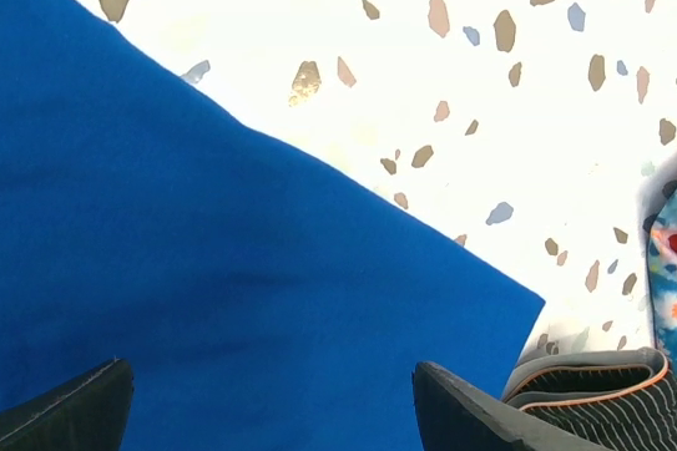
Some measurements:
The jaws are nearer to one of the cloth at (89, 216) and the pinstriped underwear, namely the cloth.
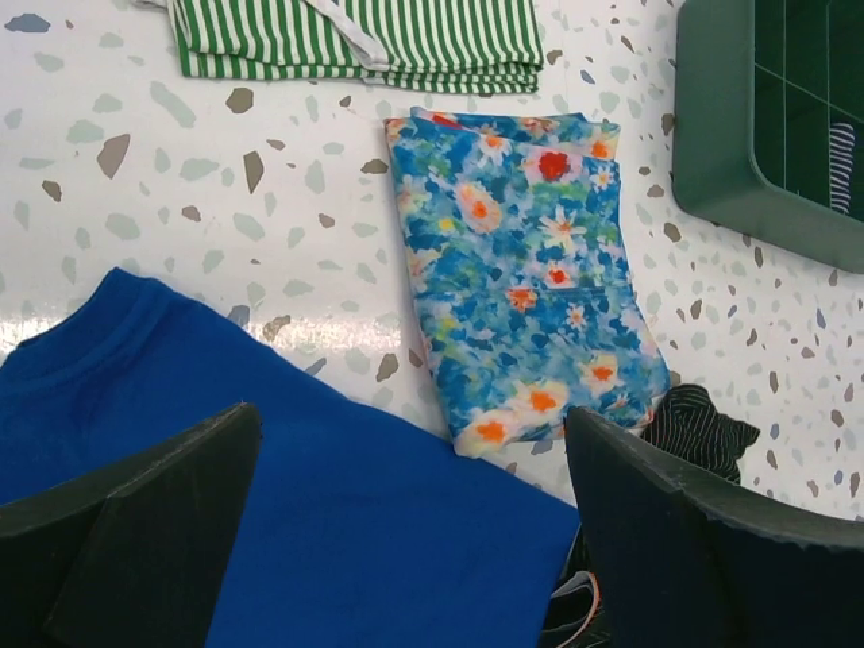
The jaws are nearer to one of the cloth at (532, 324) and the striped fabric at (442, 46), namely the cloth.
